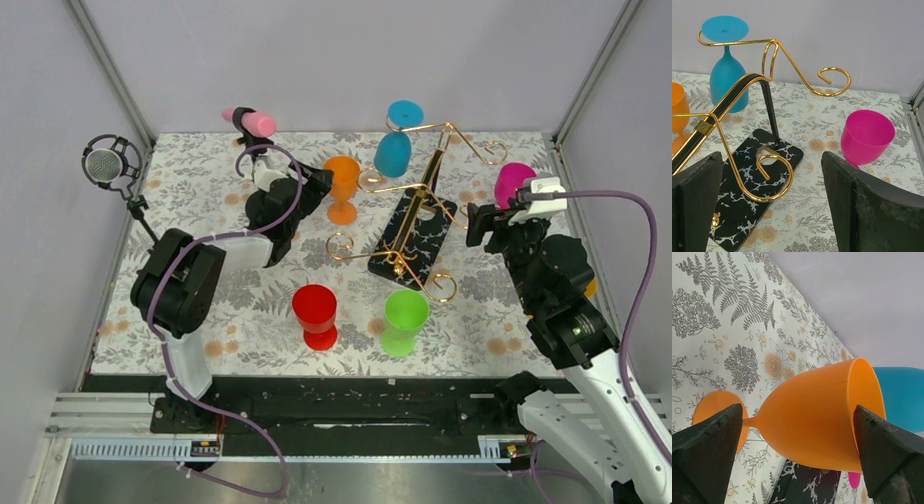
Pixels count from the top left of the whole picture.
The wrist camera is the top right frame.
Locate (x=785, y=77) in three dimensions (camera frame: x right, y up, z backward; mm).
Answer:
(-41, 152, -725)

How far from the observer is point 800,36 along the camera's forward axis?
2.026 feet

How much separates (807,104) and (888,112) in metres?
0.228

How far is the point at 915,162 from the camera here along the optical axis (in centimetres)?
57.0

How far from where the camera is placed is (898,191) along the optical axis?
0.086m

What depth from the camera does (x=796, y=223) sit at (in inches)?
17.55

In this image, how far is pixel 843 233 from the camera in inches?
4.28

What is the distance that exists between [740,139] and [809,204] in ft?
0.758

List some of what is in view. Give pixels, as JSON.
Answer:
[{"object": "wine glass rack", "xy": [758, 89]}]

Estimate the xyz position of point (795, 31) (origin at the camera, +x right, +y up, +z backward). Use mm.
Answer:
(-8, 251, -606)

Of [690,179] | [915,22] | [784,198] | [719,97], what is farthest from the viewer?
[915,22]

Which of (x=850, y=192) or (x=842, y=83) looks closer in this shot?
(x=850, y=192)

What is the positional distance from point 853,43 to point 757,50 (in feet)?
0.868

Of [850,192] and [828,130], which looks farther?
[828,130]

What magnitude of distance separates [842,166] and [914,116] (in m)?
0.677

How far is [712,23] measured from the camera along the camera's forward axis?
0.358 m

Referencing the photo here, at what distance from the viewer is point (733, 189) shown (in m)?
0.457

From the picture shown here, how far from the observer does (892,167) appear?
55.4cm
